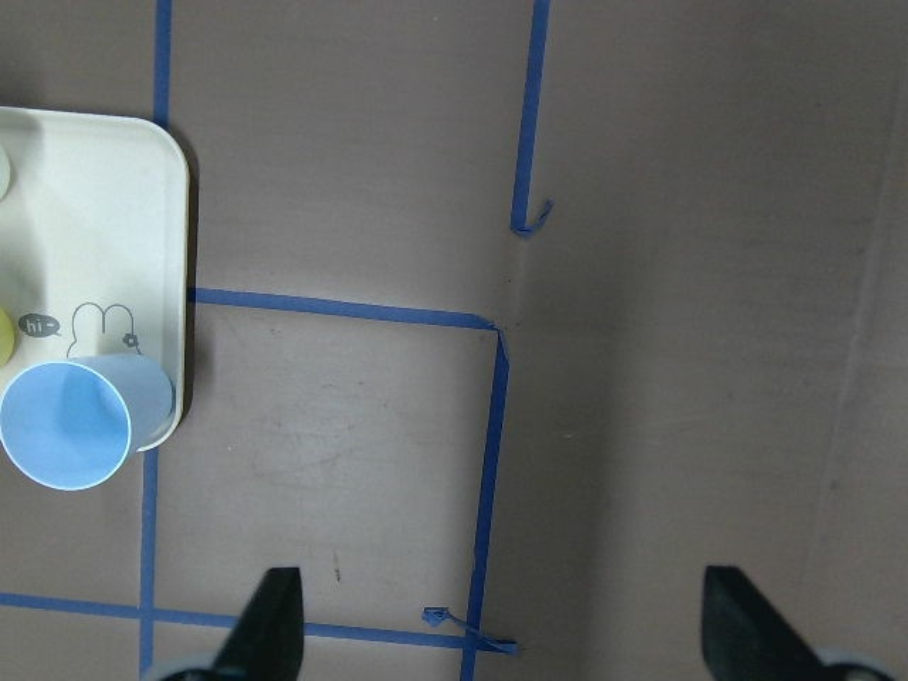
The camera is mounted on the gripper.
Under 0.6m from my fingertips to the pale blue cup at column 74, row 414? yes
